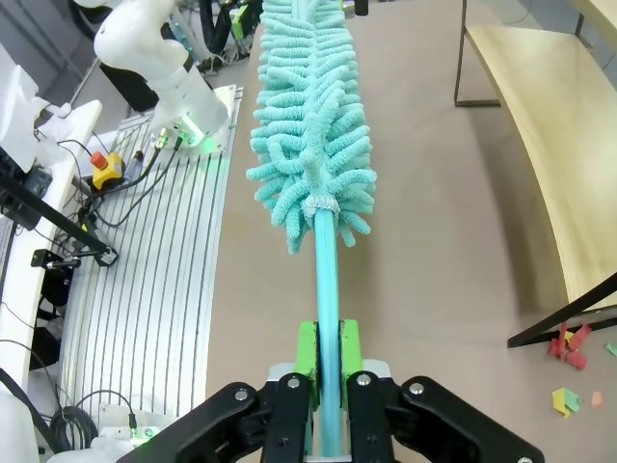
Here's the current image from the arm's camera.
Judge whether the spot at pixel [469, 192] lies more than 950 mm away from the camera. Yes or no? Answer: No.
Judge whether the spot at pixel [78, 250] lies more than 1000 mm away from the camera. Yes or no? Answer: No.
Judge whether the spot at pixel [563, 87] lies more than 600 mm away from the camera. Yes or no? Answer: No.
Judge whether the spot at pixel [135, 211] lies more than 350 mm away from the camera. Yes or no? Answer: Yes.
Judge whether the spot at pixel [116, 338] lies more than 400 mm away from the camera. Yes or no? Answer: Yes.
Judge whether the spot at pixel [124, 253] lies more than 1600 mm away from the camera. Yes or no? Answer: No.
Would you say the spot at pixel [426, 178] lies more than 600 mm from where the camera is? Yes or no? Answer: No.
